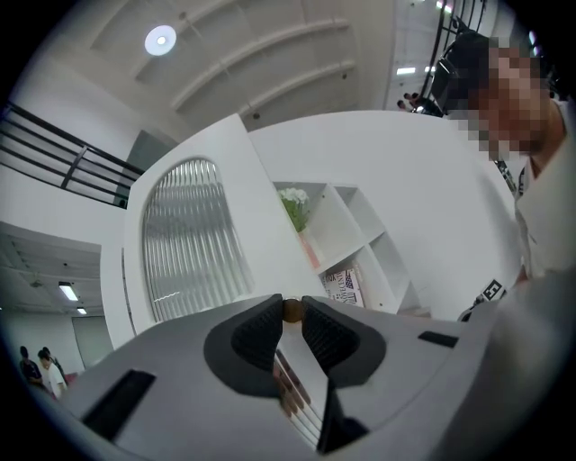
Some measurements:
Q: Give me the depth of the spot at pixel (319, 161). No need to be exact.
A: 38 inches
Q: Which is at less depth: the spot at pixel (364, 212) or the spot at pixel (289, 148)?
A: the spot at pixel (364, 212)
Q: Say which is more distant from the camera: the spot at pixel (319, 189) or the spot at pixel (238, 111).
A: the spot at pixel (238, 111)
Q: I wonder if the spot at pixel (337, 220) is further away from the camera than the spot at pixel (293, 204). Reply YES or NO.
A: YES
